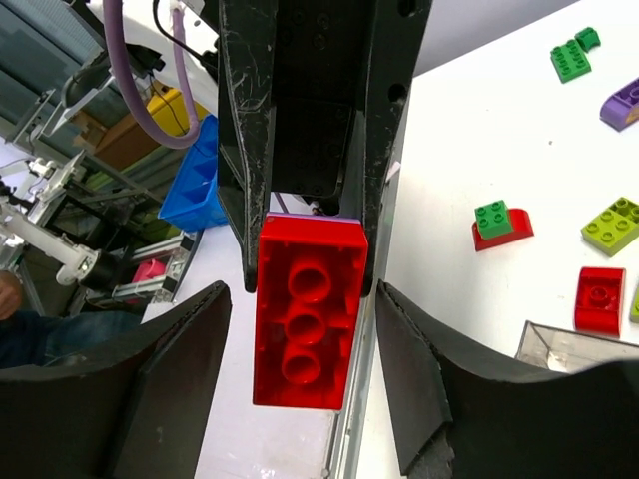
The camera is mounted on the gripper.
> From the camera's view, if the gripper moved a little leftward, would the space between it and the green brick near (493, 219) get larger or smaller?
Larger.
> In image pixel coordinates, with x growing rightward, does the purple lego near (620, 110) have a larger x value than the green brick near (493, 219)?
Yes.
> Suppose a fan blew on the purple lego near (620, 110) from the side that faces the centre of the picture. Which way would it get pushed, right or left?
Right.
